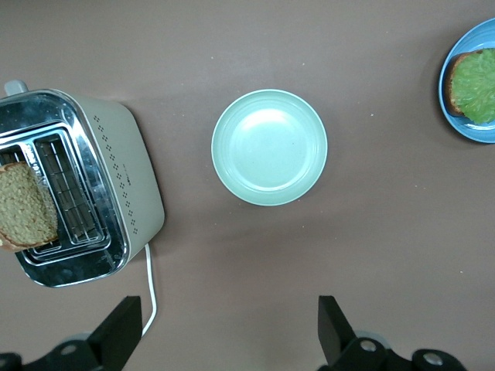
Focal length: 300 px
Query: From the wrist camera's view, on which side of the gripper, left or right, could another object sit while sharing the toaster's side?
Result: Left.
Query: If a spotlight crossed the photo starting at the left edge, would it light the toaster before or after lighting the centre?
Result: Before.
